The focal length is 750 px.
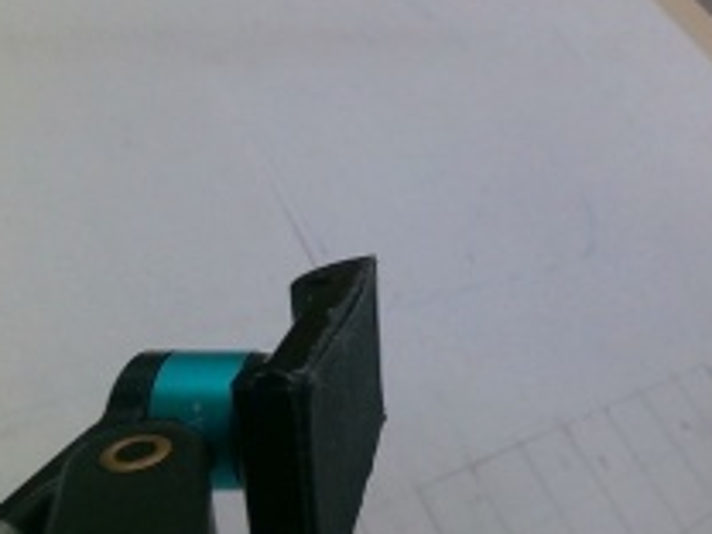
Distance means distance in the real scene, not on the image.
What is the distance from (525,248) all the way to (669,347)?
0.069m

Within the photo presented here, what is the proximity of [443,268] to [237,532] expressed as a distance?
4.67 inches

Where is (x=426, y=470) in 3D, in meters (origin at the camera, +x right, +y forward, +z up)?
(0.021, 0.217, -0.060)

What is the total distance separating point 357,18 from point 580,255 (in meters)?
0.156

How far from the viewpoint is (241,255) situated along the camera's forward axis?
249mm

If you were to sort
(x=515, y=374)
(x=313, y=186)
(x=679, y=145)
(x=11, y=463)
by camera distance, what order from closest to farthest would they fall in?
1. (x=11, y=463)
2. (x=515, y=374)
3. (x=313, y=186)
4. (x=679, y=145)

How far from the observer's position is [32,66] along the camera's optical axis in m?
0.277

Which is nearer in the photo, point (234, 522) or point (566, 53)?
point (234, 522)

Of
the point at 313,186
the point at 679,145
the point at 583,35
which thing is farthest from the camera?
the point at 583,35

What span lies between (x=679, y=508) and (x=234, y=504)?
142 mm

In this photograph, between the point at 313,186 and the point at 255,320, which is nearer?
the point at 255,320

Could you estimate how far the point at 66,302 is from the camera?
22.2cm

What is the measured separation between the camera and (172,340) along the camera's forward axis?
0.223m

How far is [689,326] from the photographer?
28.8 centimetres

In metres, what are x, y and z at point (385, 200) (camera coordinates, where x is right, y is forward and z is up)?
(0.012, 0.284, 0.025)

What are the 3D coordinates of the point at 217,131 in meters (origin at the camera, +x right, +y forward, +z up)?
(-0.048, 0.282, 0.049)

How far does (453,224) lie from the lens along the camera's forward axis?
287 millimetres

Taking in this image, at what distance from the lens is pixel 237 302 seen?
9.34 inches

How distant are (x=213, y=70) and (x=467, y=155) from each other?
106mm

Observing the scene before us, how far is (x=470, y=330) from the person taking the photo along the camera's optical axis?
255mm

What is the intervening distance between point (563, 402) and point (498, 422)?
0.028 m

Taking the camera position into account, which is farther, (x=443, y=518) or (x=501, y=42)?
(x=501, y=42)

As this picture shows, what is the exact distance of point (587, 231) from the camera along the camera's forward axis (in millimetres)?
308
